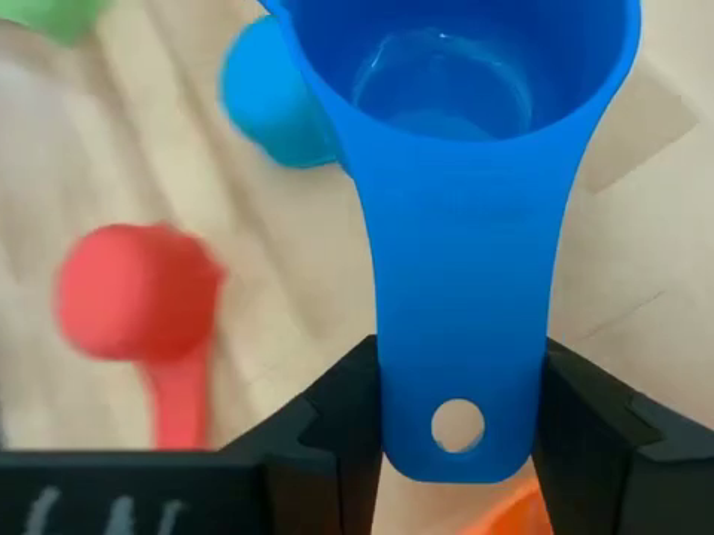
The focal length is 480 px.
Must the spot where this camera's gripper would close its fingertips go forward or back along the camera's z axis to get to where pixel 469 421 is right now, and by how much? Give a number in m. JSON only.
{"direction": "forward", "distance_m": 0.089}

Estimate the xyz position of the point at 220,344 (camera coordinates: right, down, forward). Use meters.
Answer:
(-0.071, 0.040, 0.259)

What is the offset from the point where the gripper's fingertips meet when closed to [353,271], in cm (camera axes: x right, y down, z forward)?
(-2.1, -1.7, 12.3)

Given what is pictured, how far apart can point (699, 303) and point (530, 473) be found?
9.0 centimetres

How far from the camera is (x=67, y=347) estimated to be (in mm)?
311

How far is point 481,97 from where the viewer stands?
0.116m

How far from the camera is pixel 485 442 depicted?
0.091 metres

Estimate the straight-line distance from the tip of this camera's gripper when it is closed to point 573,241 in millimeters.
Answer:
110

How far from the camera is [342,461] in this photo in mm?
64

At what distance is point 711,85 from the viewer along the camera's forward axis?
174 mm

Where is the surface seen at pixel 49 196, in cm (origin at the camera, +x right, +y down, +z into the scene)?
(-20.7, -4.8, 34.2)

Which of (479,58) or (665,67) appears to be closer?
(479,58)

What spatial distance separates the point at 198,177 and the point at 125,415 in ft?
0.462

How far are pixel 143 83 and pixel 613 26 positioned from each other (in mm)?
305

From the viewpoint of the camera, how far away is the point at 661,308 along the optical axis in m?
0.171

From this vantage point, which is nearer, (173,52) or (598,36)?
(598,36)

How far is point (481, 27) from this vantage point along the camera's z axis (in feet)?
0.368

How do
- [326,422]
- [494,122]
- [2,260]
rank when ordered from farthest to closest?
1. [2,260]
2. [494,122]
3. [326,422]

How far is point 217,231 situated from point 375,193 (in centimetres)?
20.6

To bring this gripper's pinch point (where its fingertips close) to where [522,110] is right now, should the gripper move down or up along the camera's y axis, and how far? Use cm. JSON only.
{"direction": "up", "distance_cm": 5.7}

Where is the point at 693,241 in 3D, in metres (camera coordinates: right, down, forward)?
(0.126, -0.010, 0.169)

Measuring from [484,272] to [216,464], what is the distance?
0.193 feet

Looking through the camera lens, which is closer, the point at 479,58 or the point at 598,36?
the point at 598,36

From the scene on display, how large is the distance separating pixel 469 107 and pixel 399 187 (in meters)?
0.048

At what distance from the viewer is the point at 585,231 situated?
18.7cm

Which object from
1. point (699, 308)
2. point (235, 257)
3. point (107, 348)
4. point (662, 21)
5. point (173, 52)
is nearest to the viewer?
point (699, 308)

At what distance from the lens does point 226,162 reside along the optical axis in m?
0.277
